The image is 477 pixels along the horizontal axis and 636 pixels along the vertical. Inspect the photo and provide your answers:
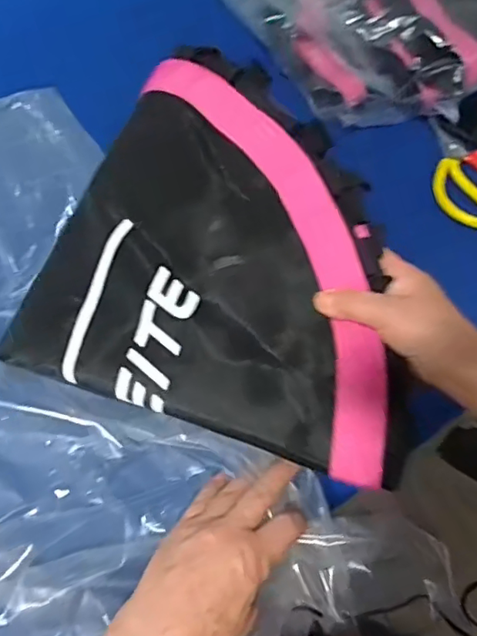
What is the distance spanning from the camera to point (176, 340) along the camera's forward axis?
0.467 metres

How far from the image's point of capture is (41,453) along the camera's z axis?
1.558 feet

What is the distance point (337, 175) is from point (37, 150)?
1.279ft

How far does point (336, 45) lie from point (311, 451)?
538 millimetres

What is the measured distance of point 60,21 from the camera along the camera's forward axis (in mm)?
932

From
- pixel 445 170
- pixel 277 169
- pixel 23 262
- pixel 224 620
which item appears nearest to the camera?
pixel 224 620

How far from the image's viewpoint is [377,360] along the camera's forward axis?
439 millimetres

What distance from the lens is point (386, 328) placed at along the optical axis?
0.427 m

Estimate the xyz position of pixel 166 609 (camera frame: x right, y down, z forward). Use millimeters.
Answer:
(-47, 190, 352)

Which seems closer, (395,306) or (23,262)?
(395,306)

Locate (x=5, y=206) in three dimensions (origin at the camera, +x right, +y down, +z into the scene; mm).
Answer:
(-261, -125, 602)

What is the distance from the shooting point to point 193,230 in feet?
1.647

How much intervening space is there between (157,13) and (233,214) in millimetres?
632

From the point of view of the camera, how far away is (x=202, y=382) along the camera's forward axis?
0.460 metres

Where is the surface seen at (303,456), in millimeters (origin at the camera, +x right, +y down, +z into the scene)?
(50, 109, 432)

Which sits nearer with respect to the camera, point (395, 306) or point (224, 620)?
point (224, 620)

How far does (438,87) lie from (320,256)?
341 millimetres

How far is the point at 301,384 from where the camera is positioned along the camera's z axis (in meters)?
0.449

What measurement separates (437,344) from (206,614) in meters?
0.246

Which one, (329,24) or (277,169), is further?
(329,24)

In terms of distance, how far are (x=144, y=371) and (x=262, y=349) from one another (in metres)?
0.102

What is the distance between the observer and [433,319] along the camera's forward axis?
0.416 m

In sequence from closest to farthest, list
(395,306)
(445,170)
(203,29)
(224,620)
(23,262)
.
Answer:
(224,620)
(395,306)
(23,262)
(445,170)
(203,29)
